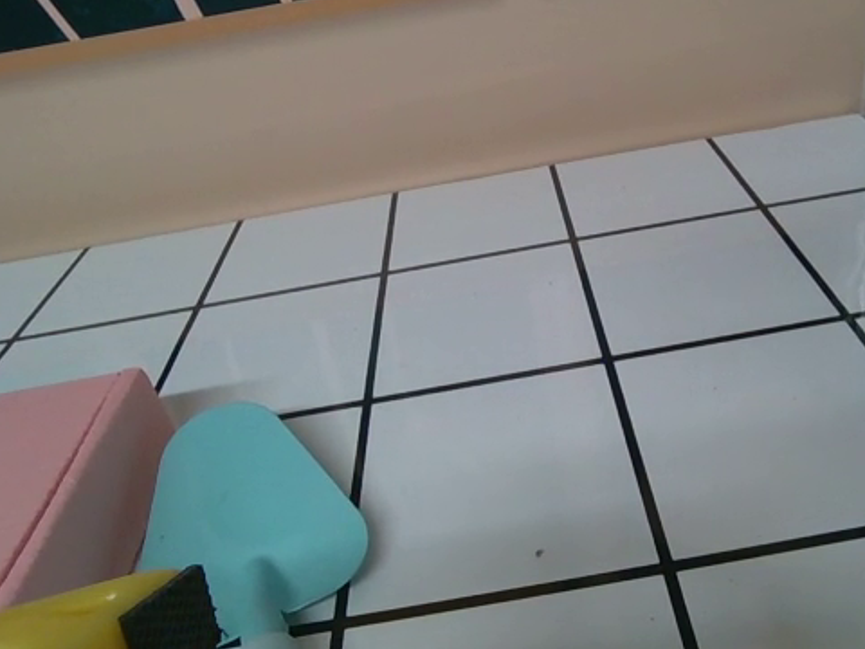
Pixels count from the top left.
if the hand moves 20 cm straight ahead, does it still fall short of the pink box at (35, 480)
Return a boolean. False
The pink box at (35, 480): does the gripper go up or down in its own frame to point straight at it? Down
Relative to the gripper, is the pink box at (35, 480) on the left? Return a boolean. True
